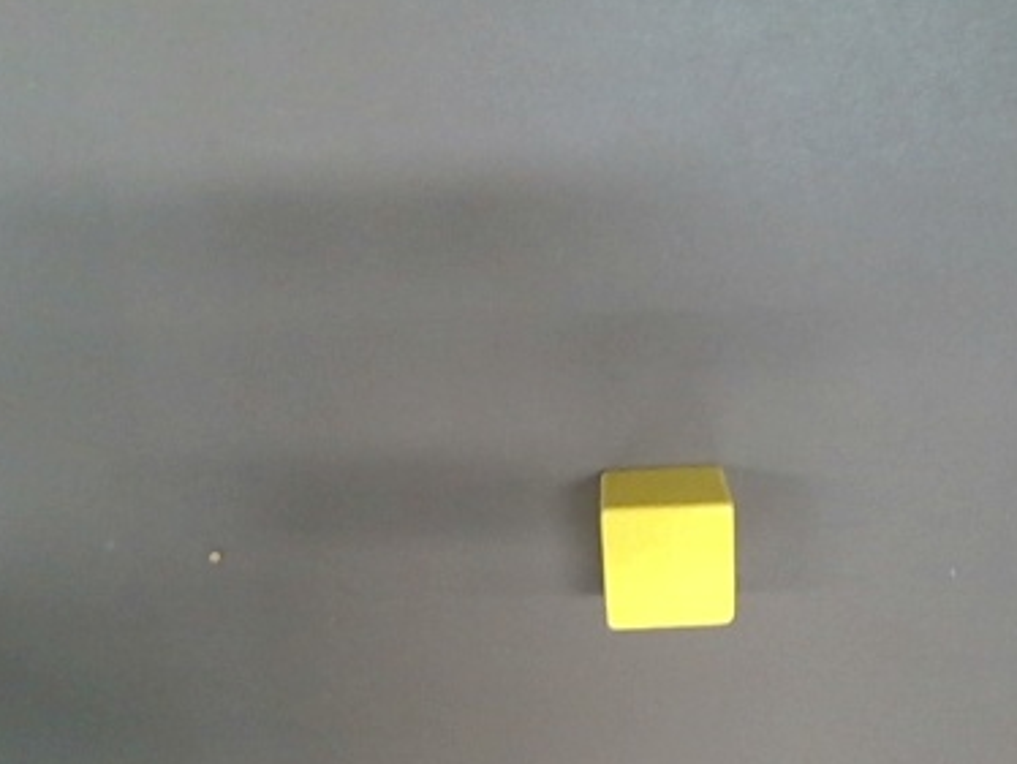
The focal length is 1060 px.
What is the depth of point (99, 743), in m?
0.483
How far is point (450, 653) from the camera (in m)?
0.464
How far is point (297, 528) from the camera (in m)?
0.446
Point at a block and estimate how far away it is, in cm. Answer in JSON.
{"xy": [667, 550], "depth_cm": 39.6}
